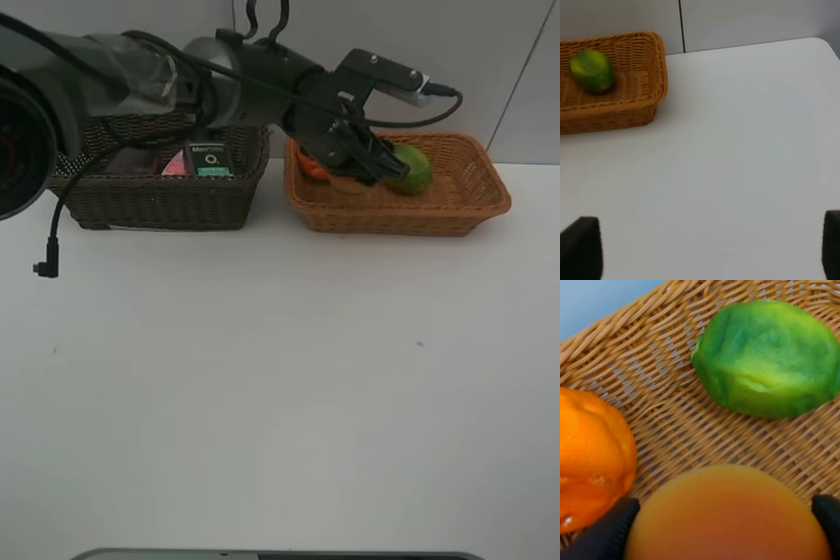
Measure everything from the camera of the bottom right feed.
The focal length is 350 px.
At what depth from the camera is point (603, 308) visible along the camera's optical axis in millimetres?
304

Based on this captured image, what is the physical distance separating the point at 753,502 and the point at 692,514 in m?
0.016

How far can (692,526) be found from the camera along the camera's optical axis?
0.283 ft

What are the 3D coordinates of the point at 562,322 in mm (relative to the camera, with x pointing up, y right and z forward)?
(78, -111, 294)

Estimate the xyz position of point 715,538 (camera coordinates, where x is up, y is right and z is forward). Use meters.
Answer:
(-0.027, 0.003, 0.081)

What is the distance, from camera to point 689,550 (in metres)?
0.081

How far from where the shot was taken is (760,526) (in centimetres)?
8.5

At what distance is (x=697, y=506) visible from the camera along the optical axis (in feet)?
0.303

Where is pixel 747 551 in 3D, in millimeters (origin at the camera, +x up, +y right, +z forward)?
(-29, 11, 79)

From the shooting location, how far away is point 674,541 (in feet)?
0.274

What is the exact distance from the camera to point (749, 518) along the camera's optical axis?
8.6 cm

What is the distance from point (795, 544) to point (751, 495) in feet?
0.058

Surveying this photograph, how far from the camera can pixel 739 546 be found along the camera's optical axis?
7.9cm

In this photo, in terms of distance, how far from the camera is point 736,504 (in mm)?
92
